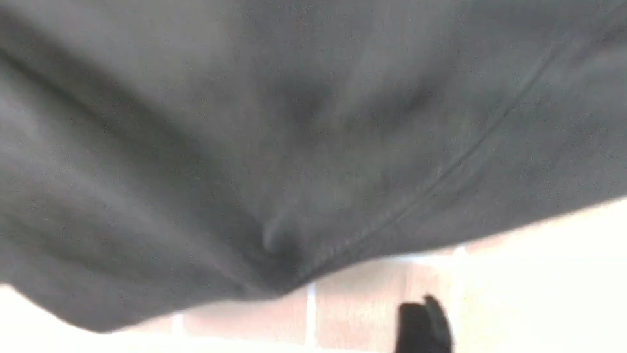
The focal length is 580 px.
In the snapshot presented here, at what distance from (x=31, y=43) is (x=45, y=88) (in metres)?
0.014

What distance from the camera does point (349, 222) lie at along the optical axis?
182 millimetres

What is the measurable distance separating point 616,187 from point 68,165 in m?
0.169

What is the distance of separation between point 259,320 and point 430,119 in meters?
0.092

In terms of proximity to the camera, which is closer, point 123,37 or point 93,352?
point 123,37

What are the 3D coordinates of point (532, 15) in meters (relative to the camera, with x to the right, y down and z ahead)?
(0.060, -0.044, 0.159)

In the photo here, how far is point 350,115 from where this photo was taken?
17.9cm

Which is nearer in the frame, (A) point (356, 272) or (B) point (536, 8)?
(B) point (536, 8)

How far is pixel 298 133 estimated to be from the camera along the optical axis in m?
0.184

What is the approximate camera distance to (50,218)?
0.678 feet

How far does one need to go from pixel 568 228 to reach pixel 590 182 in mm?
16

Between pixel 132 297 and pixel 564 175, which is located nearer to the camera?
pixel 564 175

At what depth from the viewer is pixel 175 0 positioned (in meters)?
0.175

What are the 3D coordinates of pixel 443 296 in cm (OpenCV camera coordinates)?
(4.3, 4.0, 19.0)

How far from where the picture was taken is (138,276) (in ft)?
0.670

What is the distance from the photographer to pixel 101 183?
194mm

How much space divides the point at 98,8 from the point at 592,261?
0.168 meters

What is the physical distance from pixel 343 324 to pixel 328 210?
43mm

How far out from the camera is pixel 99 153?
191 mm

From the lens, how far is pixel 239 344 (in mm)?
210

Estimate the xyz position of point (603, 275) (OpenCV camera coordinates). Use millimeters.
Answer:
(90, 31, 178)
